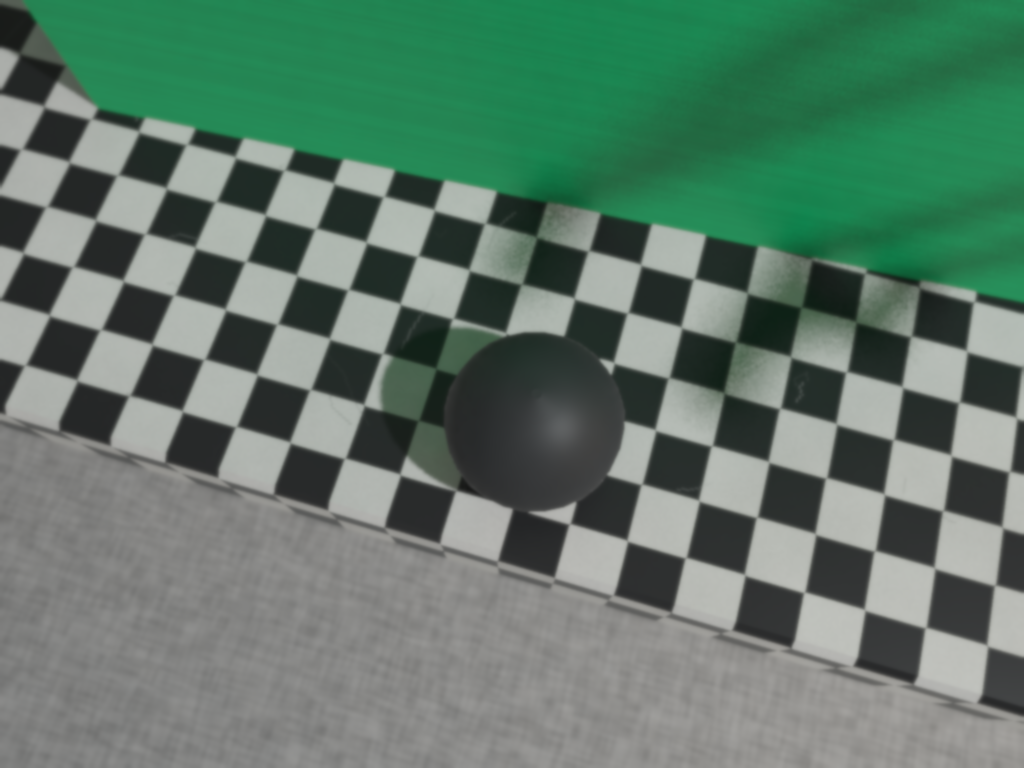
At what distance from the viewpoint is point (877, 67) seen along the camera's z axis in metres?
0.176

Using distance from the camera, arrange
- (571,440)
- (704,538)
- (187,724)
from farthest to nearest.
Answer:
(187,724) → (704,538) → (571,440)

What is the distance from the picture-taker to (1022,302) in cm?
24.3

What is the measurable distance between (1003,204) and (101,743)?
95.3cm

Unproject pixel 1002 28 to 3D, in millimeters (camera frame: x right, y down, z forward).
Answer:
(84, -61, 160)

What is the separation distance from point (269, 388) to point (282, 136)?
0.069 metres

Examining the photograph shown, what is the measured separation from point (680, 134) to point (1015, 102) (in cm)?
6.6

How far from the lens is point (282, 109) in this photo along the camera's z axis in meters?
0.239

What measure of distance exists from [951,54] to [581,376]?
0.091 metres

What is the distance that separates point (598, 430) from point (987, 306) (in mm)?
119

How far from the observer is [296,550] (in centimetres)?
97.3

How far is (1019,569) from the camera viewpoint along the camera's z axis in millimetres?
221

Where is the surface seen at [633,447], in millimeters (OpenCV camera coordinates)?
(30, 16, 230)

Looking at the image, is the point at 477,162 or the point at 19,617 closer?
the point at 477,162

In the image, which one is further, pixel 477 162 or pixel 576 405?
pixel 477 162

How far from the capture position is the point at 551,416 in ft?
0.626

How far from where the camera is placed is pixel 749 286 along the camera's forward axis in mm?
244

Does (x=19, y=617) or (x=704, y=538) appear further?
(x=19, y=617)

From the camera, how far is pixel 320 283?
0.244 metres

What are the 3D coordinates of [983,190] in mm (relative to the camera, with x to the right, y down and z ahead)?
(102, -42, 203)

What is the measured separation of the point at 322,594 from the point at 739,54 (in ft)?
2.818

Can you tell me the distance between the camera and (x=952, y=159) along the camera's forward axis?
196 mm

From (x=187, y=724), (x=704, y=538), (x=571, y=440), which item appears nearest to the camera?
(x=571, y=440)
